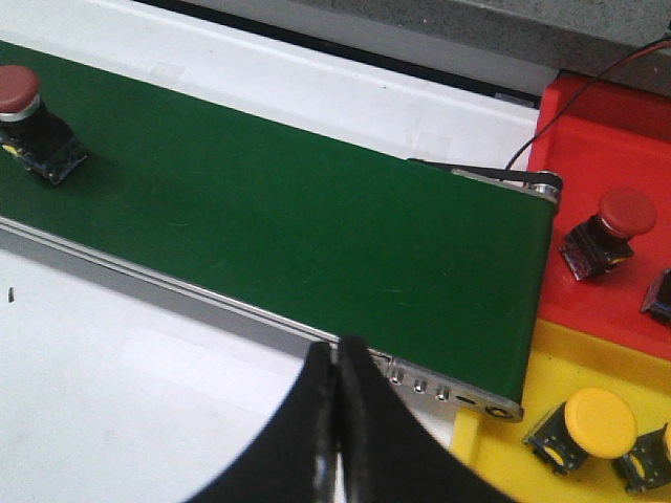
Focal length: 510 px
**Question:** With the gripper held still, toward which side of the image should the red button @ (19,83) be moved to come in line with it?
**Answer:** Right.

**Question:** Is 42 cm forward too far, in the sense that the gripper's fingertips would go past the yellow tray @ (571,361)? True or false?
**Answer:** True.

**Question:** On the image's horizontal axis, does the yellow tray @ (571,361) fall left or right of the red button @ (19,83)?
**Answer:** Right.

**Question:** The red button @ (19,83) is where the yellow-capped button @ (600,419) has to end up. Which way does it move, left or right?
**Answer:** Left.

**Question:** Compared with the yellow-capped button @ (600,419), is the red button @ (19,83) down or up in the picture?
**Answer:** Up.

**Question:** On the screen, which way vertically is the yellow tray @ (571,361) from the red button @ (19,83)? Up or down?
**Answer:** Down.

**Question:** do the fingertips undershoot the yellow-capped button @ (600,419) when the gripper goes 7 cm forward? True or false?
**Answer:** True.

